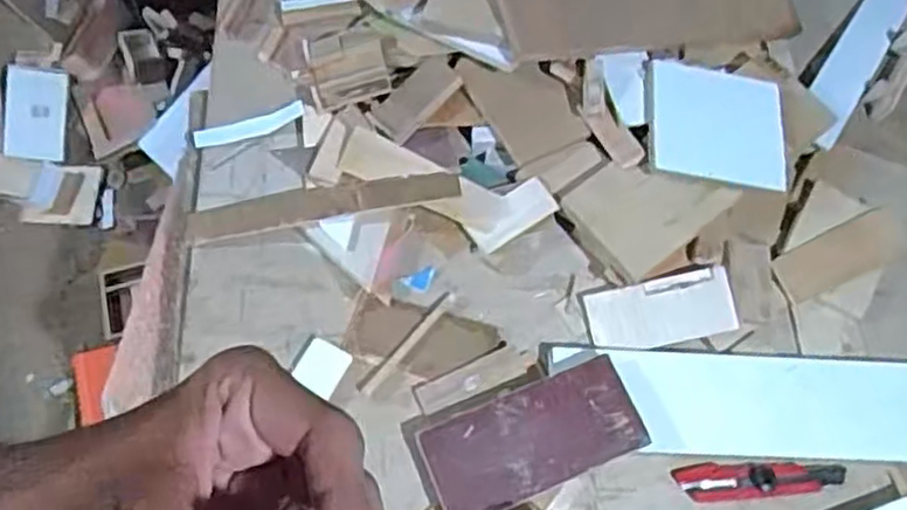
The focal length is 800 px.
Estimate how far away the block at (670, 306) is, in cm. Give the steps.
Edge pixels: (586, 327), (732, 295)
True size ≈ 14.8 cm
Size in pixels = √((732 - 586)² + (327 - 295)²) = 149 px
Distance = focal length · true size / size in pixels = 800 · 14.8 / 149 = 79.5 cm
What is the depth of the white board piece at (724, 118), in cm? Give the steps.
Edge pixels: (647, 124), (783, 124)
True size ≈ 13.9 cm
Size in pixels = 783 - 647 = 136 px
Distance = focal length · true size / size in pixels = 800 · 13.9 / 136 = 81.8 cm
